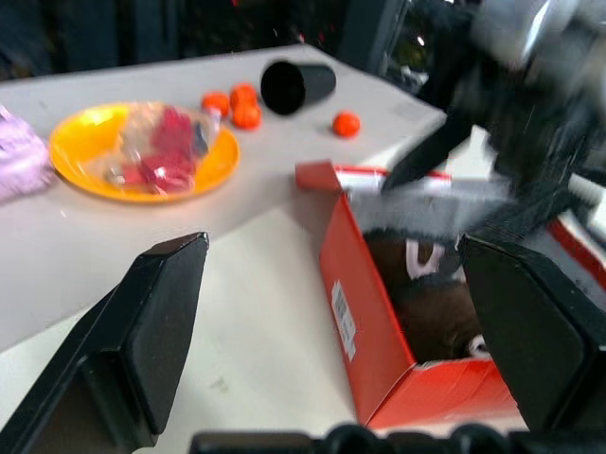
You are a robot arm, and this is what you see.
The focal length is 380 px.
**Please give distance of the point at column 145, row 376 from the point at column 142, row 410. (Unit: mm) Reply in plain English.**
7 mm or so.

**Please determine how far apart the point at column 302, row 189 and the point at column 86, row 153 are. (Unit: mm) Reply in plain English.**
That's roughly 227 mm.

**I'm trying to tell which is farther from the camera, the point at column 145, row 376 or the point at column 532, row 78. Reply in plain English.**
I think the point at column 532, row 78.

